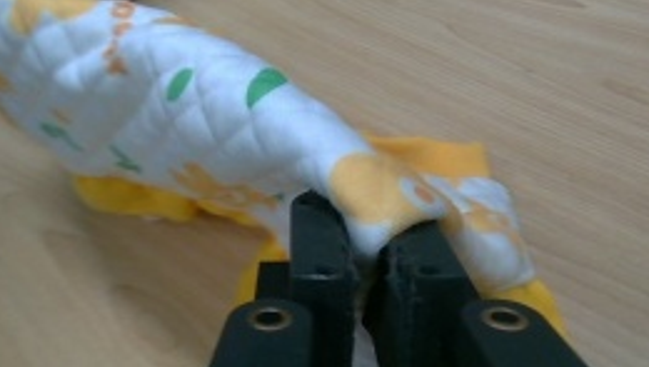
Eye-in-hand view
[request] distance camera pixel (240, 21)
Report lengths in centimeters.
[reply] about 35.2 centimeters
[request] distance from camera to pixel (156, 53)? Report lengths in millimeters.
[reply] about 146 millimeters
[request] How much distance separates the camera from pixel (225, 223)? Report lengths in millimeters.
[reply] about 250 millimeters
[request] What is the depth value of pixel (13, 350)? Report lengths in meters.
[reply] about 0.225 meters
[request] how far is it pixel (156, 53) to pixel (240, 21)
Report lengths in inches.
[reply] about 8.6 inches
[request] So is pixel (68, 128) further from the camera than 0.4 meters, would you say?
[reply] no
